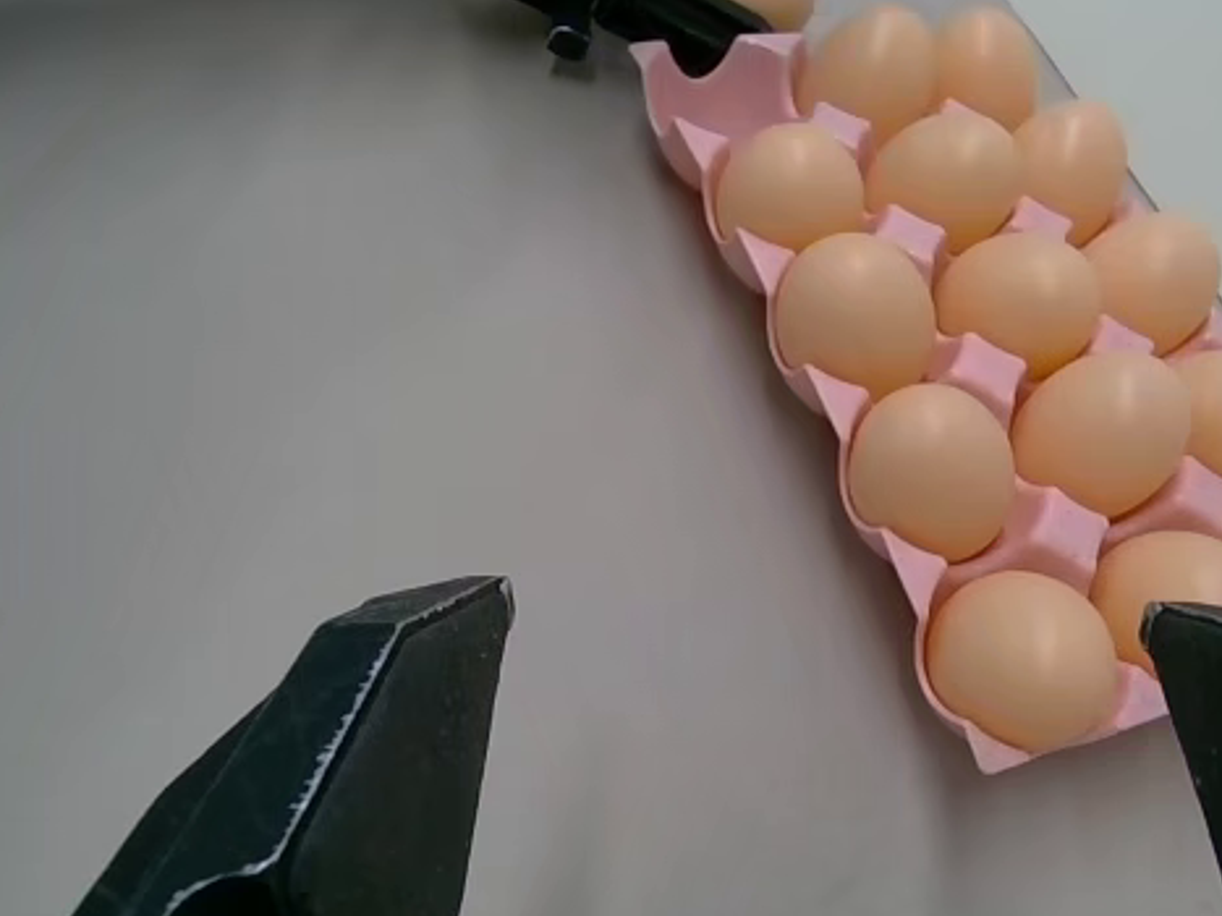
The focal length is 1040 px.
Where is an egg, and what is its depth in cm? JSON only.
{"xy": [1019, 655], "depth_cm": 21.6}
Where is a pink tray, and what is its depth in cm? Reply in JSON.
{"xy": [1053, 537], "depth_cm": 24.0}
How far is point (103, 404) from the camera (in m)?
0.23
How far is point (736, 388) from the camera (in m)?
0.28
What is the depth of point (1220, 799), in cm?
9.0
